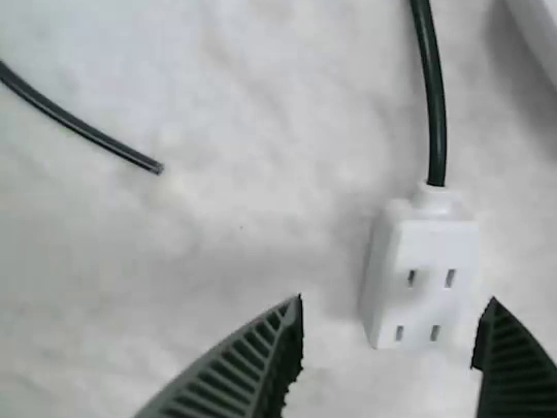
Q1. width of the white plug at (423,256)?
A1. Around 3.1 cm

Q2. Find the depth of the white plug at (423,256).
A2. Around 13.3 cm

